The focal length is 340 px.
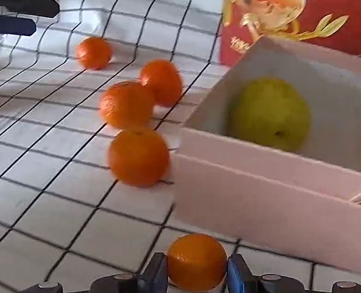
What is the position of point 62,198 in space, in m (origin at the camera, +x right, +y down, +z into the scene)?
(-0.084, 0.035, 0.233)

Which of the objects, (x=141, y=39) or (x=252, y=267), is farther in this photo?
(x=141, y=39)

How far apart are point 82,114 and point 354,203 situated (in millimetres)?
261

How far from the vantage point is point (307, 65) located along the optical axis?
0.315 meters

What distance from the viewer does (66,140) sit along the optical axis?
11.52 inches

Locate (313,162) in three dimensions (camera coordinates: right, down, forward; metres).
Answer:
(0.063, 0.007, 0.156)

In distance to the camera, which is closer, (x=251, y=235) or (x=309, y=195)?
(x=309, y=195)

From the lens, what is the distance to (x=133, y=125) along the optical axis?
0.287 metres

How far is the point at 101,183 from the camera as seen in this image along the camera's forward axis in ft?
0.803

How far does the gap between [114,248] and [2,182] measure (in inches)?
4.63

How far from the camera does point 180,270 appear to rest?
5.18 inches

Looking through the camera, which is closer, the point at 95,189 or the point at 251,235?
the point at 251,235

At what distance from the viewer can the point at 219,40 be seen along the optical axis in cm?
43.0

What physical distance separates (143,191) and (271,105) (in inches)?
4.29

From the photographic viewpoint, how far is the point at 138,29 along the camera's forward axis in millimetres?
433

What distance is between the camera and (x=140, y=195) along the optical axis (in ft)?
0.774

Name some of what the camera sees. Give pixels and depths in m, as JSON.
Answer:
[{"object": "small tangerine", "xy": [197, 262], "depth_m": 0.130}]

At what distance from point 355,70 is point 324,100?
46 millimetres
